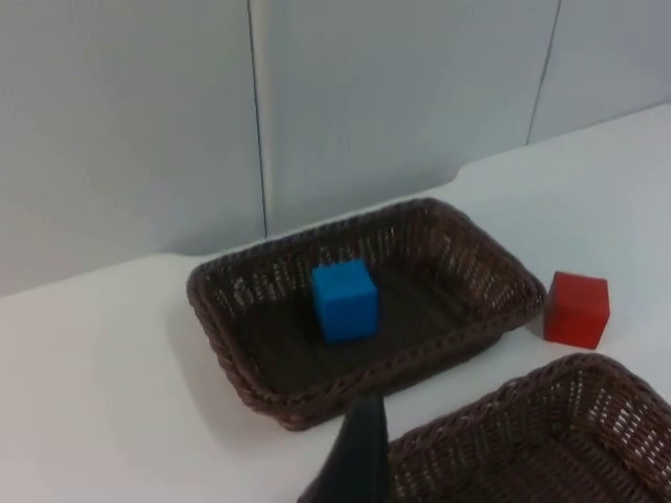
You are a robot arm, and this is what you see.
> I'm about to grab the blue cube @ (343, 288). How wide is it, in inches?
2.3in, roughly.
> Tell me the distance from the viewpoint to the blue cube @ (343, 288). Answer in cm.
That's 57.1cm.
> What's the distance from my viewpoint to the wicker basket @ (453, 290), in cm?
I'd estimate 65.4cm.
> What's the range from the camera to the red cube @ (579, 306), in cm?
The red cube @ (579, 306) sits about 59.5cm away.
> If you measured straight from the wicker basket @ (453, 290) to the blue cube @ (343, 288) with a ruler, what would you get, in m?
roughly 0.140m
